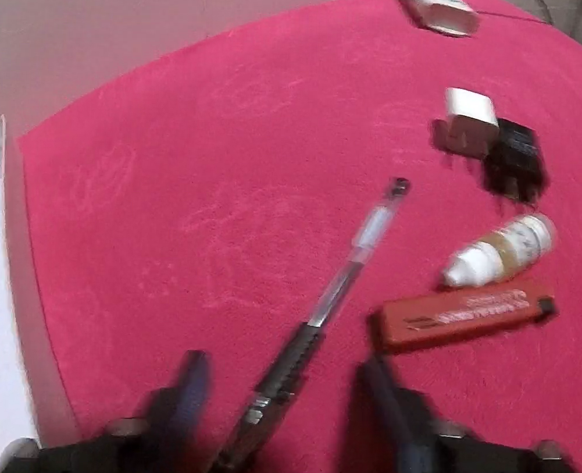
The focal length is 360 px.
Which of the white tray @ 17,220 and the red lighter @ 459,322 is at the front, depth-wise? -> the red lighter
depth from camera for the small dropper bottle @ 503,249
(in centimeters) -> approx. 12.6 cm
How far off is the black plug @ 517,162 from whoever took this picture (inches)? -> approx. 6.0 in
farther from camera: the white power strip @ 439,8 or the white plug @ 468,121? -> the white power strip
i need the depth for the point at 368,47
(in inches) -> approx. 10.0 in
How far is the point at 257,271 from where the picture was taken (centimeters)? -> approx. 14.4 cm
